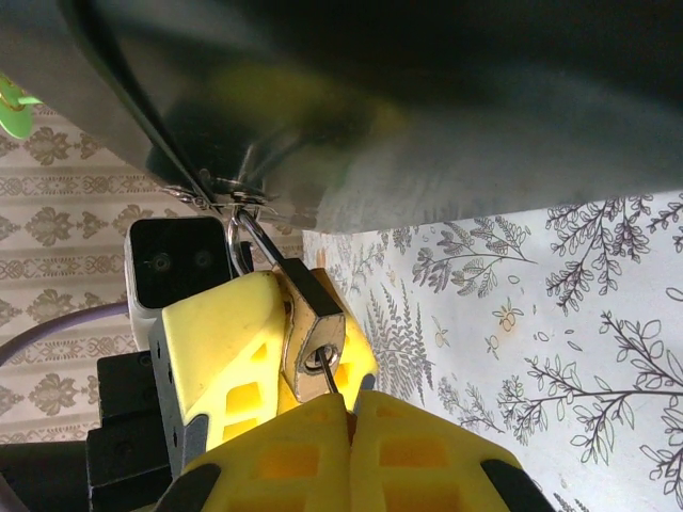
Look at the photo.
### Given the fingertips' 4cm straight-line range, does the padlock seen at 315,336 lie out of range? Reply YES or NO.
NO

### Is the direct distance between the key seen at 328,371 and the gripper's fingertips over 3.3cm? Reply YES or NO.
NO

